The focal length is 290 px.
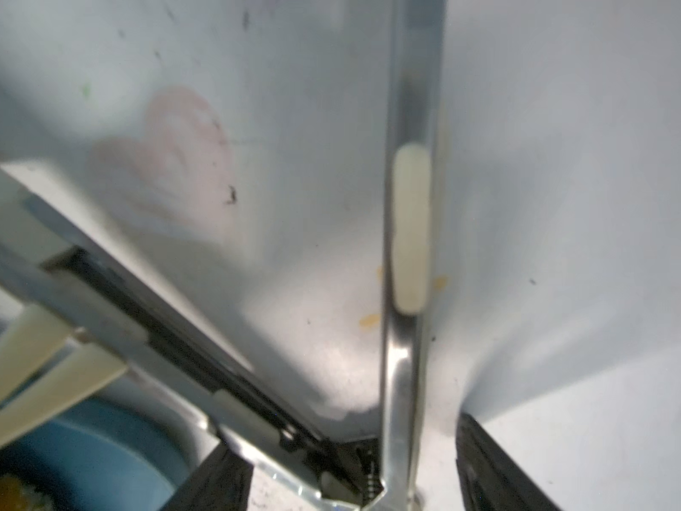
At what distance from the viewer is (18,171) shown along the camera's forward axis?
2.93 inches

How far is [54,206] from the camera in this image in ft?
0.250

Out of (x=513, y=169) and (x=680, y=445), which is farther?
(x=680, y=445)

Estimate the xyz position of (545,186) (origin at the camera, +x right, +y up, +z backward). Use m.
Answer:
(0.047, 0.015, -0.066)

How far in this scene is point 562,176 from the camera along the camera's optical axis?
64 millimetres

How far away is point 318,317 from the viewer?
8.2 cm

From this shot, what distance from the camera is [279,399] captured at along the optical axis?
0.094 meters

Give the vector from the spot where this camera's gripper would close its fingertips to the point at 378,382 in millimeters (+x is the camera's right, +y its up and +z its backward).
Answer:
(9, 17, 3)

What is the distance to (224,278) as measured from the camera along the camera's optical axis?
8.1 centimetres

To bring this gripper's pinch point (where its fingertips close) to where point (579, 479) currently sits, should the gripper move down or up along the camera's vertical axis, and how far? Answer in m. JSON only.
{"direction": "down", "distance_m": 0.022}

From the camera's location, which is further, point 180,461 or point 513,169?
point 180,461

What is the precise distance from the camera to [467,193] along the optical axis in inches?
2.66

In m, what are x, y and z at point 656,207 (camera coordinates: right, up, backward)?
(0.074, 0.011, -0.065)

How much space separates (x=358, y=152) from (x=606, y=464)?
130 millimetres

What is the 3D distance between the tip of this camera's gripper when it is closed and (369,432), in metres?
0.010

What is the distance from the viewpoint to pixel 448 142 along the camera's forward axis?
64mm

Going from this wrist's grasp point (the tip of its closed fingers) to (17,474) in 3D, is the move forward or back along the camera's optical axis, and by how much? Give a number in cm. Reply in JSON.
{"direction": "forward", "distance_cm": 2.0}

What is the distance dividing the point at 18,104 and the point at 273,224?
61 millimetres

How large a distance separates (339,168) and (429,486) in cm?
11.3

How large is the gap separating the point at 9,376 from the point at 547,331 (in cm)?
12.1

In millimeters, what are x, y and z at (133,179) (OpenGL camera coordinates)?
(-50, 17, -73)

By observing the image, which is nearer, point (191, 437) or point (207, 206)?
point (207, 206)

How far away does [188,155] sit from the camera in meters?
0.070

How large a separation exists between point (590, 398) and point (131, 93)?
0.478 ft

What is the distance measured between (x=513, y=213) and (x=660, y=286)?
0.147ft
